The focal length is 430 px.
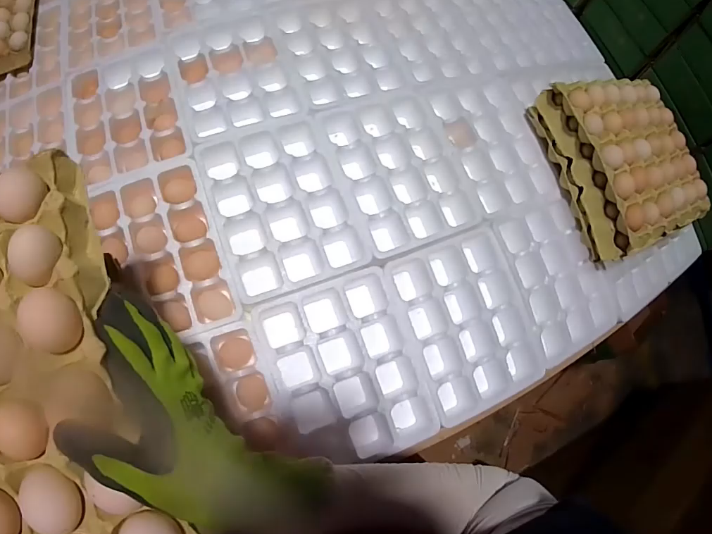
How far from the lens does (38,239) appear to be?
211mm

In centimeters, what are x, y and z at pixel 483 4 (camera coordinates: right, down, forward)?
(29.1, -54.2, 76.4)

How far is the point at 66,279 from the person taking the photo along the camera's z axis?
21.4 cm

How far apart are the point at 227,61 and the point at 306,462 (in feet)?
1.988

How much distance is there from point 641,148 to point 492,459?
115.2 cm

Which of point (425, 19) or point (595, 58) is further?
point (595, 58)

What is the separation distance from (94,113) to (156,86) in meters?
0.109

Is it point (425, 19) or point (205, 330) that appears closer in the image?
point (205, 330)

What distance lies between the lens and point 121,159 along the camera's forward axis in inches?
21.87

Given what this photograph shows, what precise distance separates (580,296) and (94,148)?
0.793 meters

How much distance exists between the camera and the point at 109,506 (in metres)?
0.188

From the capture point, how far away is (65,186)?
257 millimetres

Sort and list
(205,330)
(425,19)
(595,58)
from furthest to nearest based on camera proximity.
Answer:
(595,58)
(425,19)
(205,330)

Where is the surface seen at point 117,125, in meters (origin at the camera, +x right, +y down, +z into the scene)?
(-0.359, -0.218, 0.561)

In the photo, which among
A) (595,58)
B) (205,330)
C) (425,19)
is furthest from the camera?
(595,58)

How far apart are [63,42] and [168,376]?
2.299 ft

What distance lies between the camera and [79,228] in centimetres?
25.1

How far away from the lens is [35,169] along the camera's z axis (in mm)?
227

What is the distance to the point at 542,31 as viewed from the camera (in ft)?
2.550

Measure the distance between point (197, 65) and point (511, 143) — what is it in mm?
533

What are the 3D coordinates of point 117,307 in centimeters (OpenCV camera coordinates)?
(-15.1, 2.7, 24.5)

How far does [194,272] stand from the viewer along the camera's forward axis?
0.556m
